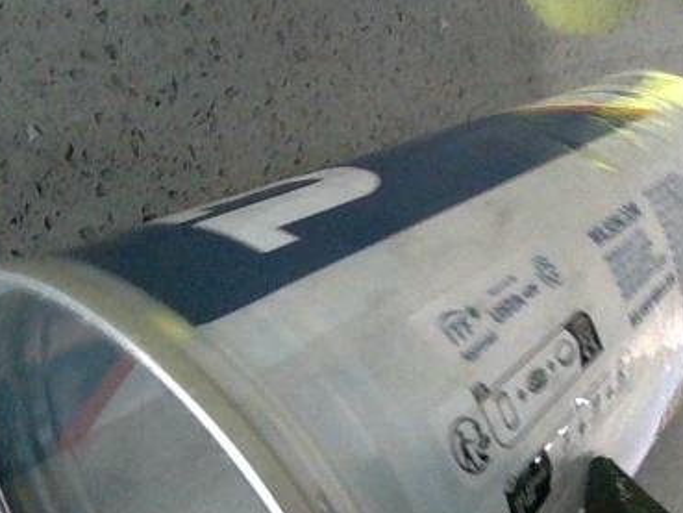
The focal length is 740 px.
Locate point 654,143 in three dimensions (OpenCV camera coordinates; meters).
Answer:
(0.061, -0.022, 0.142)

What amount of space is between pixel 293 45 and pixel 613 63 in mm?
182

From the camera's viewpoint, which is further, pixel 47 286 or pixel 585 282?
pixel 585 282

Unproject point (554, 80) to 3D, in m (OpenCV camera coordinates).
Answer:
(0.071, -0.058, 0.247)

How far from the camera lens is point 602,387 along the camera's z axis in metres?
0.097

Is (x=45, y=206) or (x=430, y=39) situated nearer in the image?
(x=45, y=206)

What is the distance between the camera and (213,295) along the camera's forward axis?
70 mm

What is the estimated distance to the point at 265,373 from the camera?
65 millimetres

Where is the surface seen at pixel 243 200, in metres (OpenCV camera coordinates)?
(-0.012, -0.006, 0.091)

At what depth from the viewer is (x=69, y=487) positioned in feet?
0.353

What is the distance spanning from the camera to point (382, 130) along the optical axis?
17.4cm

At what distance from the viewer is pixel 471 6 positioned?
0.208m

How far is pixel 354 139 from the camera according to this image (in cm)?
16.7

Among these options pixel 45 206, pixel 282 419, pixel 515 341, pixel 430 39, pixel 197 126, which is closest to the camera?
pixel 282 419

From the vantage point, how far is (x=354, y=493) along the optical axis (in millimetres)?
64

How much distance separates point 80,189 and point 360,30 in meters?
0.080

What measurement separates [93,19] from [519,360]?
0.083m

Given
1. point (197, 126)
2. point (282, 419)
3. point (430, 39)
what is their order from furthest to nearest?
point (430, 39) → point (197, 126) → point (282, 419)

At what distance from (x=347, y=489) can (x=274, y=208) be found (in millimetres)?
36

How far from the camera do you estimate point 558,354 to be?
9.0cm

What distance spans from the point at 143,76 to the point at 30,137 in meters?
0.023

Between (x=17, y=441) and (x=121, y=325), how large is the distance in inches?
2.03

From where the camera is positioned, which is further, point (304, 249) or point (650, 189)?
point (650, 189)
